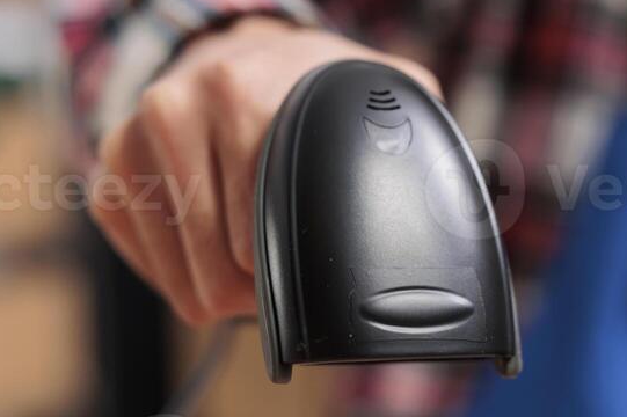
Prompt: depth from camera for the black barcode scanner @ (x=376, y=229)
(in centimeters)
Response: 47.0 centimeters

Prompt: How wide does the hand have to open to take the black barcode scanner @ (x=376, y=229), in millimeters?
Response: 64 millimeters

